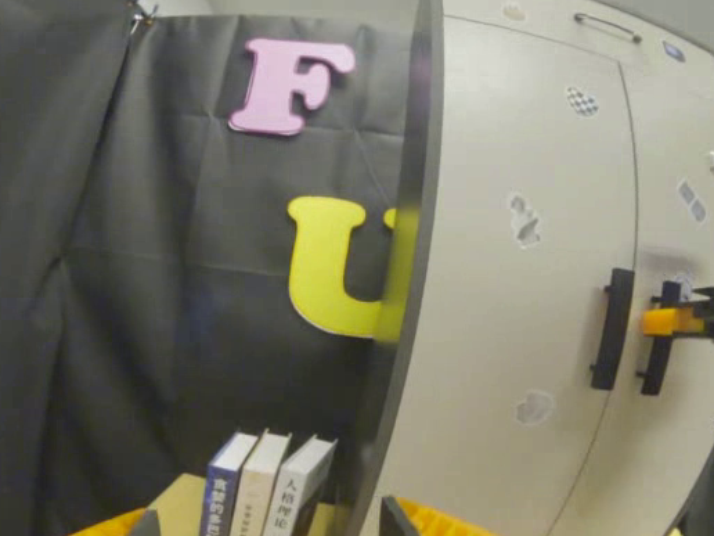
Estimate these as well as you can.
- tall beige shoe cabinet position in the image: (502, 245)
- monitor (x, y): Not visible.
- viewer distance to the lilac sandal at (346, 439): Not in this picture.
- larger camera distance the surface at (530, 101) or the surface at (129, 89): The surface at (129, 89).
